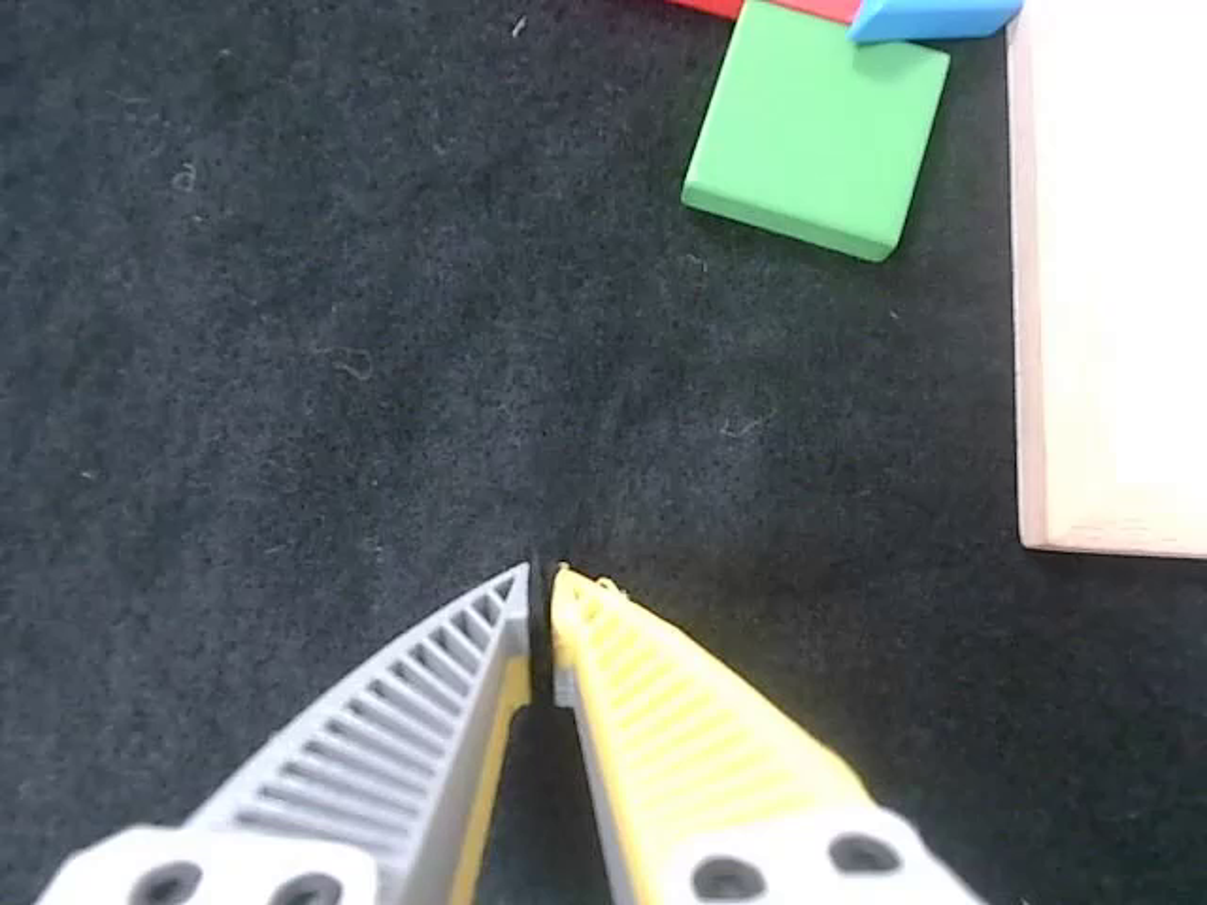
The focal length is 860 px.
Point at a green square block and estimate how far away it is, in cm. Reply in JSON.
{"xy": [819, 121], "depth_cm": 13.6}
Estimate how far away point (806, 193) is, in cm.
13.5
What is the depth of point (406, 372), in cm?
14.2
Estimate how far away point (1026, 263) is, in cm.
14.0
